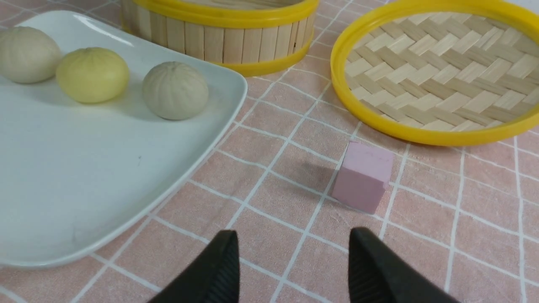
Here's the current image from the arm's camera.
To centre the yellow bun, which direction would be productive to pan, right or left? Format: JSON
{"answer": "left"}
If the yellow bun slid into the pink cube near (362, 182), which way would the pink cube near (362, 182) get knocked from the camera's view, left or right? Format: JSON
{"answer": "right"}
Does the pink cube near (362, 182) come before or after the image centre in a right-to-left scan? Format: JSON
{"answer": "before"}
